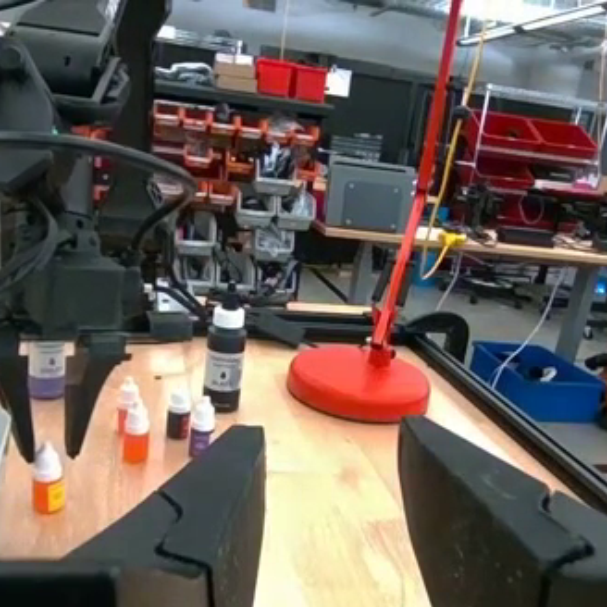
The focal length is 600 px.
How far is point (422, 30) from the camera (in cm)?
490.2
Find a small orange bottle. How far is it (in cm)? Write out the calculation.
Pixel: (137, 415)
Opposite edges: (136, 404), (136, 463)
Apparent size = 463 - 404 = 59 px
True size ≈ 4.4 cm
Distance = focal length · true size / apparent size = 600 · 4.4 / 59 = 44.7 cm
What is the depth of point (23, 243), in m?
0.329
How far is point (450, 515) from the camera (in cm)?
8.2
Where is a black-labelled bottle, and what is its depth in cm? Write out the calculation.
Pixel: (228, 335)
Opposite edges: (220, 411), (230, 293)
Apparent size = √((230 - 220)² + (411 - 293)²) = 118 px
True size ≈ 10.8 cm
Distance = focal length · true size / apparent size = 600 · 10.8 / 118 = 54.9 cm
